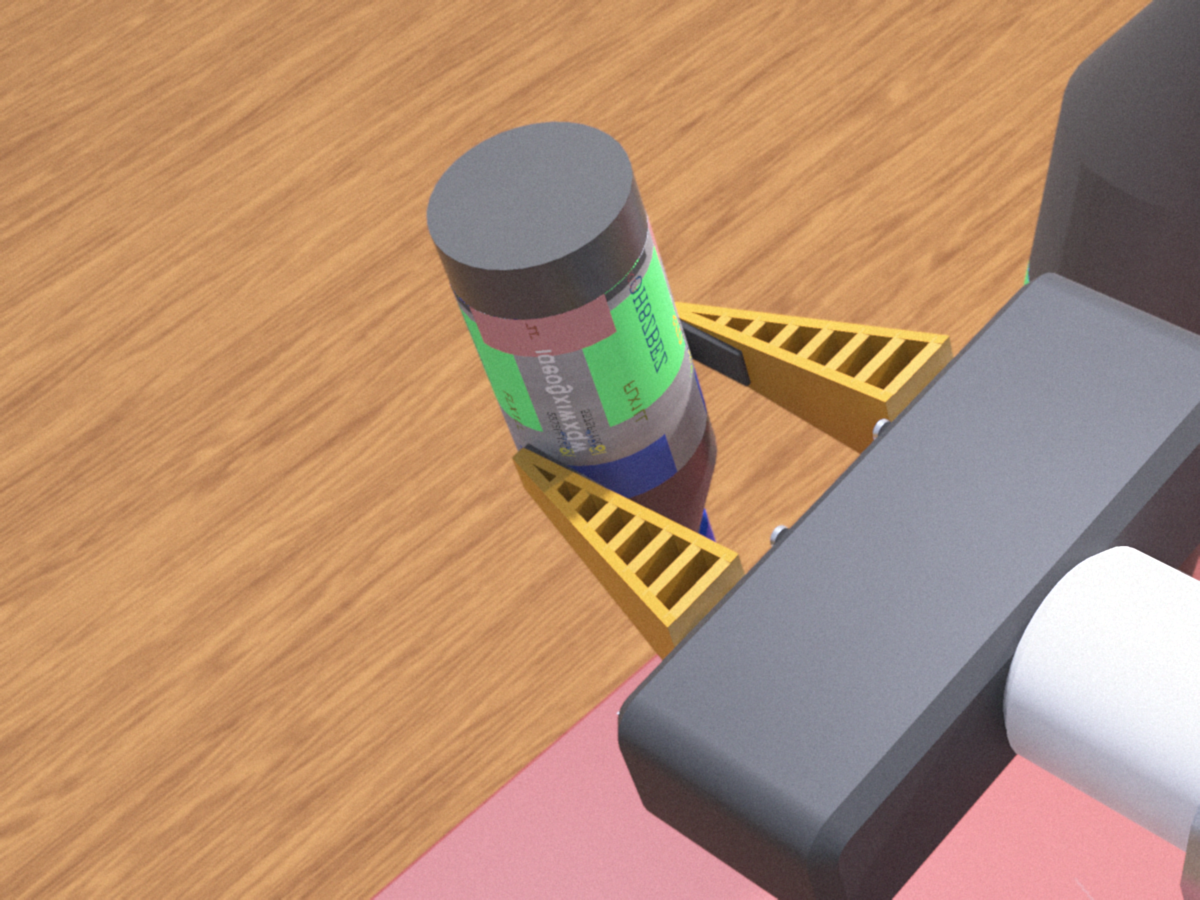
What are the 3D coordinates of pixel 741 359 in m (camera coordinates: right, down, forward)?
(0.032, -0.021, 0.534)

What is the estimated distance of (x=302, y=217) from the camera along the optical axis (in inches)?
82.75

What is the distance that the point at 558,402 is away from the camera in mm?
512

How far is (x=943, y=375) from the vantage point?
0.495 metres

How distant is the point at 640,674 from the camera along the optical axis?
0.899m

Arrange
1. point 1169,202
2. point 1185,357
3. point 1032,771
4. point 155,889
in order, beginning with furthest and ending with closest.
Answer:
point 155,889 → point 1032,771 → point 1169,202 → point 1185,357

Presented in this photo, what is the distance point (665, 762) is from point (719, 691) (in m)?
0.017

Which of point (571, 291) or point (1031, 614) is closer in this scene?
point (1031, 614)

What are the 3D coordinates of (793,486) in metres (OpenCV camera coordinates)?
(0.158, 0.030, 1.909)

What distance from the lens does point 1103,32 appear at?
2259 millimetres

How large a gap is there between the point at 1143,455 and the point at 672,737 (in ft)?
0.363

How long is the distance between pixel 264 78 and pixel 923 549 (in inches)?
72.09

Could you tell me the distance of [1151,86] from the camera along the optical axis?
0.723 metres

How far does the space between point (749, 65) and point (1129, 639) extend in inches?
72.38

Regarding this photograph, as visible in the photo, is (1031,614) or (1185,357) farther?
(1185,357)

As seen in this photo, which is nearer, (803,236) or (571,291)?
(571,291)

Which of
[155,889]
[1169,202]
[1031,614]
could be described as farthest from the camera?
[155,889]

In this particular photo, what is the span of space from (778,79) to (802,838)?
1839 mm

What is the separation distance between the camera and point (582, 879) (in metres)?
0.843

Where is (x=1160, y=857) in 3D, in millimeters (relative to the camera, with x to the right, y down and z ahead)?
(204, 148, 849)

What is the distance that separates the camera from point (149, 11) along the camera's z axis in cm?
227.8

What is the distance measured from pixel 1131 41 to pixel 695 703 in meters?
0.361

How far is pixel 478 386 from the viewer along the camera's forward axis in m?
1.977
